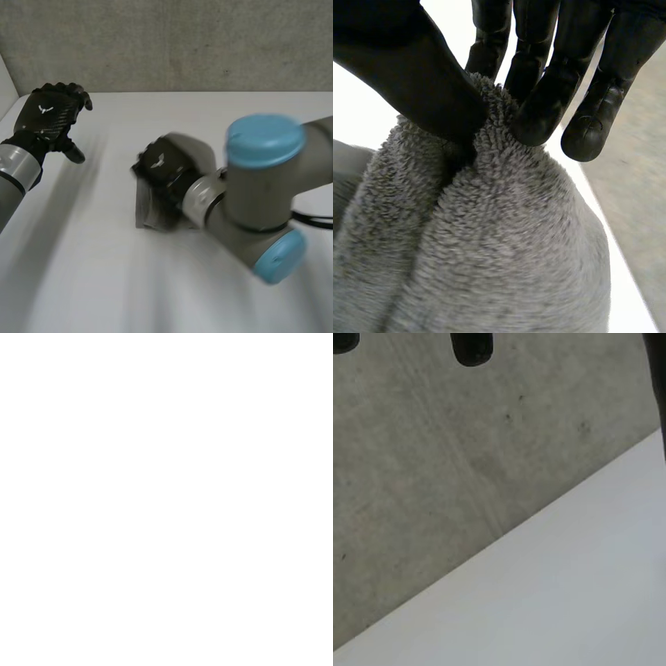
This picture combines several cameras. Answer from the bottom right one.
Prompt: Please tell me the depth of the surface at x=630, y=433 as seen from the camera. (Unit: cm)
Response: The camera is separated from the surface at x=630, y=433 by 78.9 cm.

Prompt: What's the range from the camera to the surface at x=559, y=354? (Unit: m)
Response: The distance between the lens and the surface at x=559, y=354 is 0.726 m.

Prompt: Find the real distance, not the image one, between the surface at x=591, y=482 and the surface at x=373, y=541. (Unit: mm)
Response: Between the surface at x=591, y=482 and the surface at x=373, y=541, the distance is 340 mm.

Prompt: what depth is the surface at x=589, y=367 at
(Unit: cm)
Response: Measured from the camera, the surface at x=589, y=367 is 75.1 cm away.

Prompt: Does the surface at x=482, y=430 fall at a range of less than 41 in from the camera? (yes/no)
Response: yes

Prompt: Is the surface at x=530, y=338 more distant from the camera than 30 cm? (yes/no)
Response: yes

